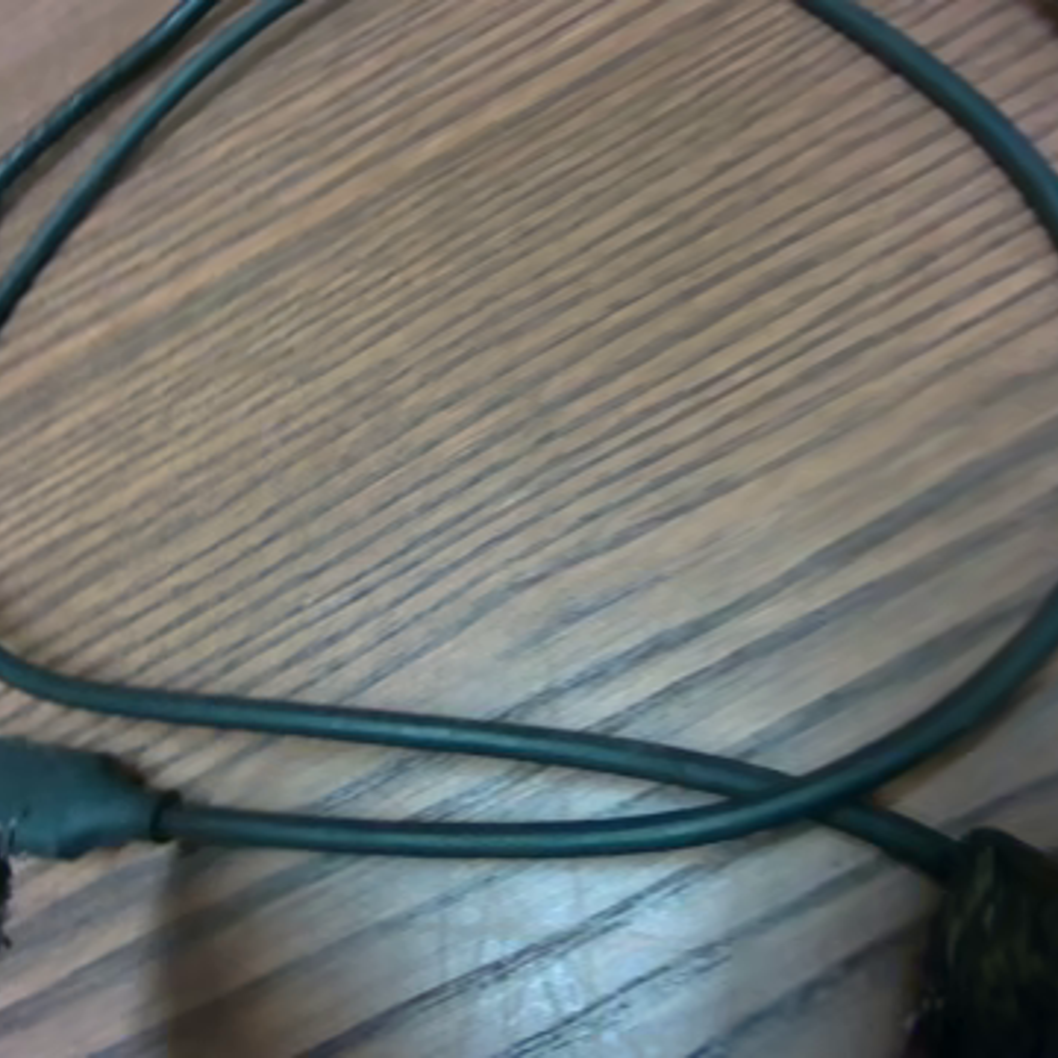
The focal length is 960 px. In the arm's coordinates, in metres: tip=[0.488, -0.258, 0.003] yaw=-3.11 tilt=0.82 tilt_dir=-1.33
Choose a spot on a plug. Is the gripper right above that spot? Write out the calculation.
Plug: pixel (74, 806)
Where the gripper would land: (517, 876)
Gap right in the picture ≈ -0.057 m
Gap up in the picture ≈ 0.008 m
Picture right, in the arm's axes = (cos(yaw), sin(yaw)) = (cos(-3.11), sin(-3.11)) = (-1.000, -0.032)
Picture up, in the arm's axes = (-sin(yaw), cos(yaw)) = (0.032, -1.000)
Move = gap right × picture right + gap up × picture up = -0.057 × (-1.000, -0.032) + 0.008 × (0.032, -1.000) = (0.057, -0.006) m
Target = tip + move = (0.488, -0.258) + (0.057, -0.006) = (0.545, -0.264) m
Length of the move = √(0.057² + (-0.006)²) = 0.057 m
Lined up (within 0.02 m)? 0.057 ≥ 0.02, so no
